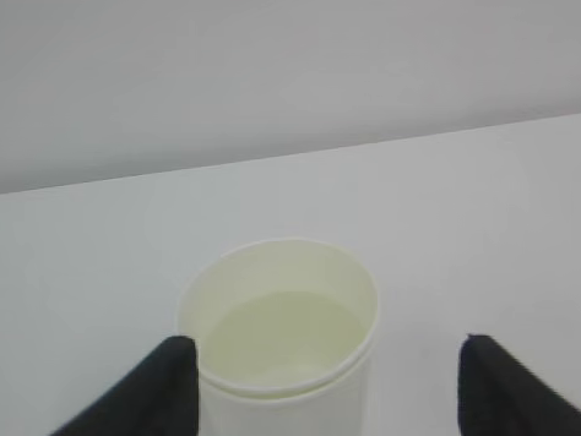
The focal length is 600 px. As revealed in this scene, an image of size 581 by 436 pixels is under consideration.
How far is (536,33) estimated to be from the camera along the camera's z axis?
1.523ft

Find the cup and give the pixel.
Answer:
[282, 377]

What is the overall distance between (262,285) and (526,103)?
36.2 centimetres

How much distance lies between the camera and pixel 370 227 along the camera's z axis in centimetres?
38.2

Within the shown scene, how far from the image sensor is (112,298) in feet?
1.146

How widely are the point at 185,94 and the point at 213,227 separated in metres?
0.116

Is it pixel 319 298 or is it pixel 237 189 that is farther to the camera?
pixel 237 189

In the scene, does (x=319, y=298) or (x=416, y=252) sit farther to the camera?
(x=416, y=252)

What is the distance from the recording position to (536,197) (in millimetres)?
392

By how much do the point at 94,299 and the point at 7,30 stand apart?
0.196m

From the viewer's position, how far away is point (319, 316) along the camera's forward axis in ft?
0.771

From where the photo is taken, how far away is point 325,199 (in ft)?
1.363

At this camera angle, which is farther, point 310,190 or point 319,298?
point 310,190

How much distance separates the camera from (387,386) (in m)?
0.277

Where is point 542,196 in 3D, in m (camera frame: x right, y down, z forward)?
(0.166, -0.014, 0.393)

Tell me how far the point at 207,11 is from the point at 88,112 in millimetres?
117

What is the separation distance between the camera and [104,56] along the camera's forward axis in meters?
0.430

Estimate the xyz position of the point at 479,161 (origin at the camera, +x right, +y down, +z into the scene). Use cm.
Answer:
(13.9, -4.2, 43.9)
